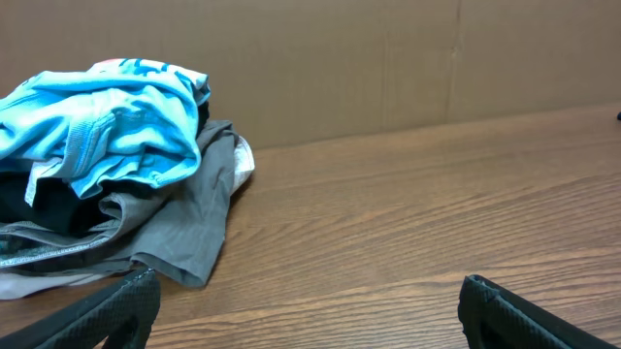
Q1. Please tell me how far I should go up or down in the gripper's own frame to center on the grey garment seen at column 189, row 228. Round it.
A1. 5 inches down

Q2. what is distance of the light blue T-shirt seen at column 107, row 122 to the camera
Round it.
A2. 11 inches

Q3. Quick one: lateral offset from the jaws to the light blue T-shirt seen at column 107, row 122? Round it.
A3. 7 inches to the left

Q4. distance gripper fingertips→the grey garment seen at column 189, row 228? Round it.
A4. 10 inches

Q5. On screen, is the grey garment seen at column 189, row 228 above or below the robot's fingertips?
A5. above

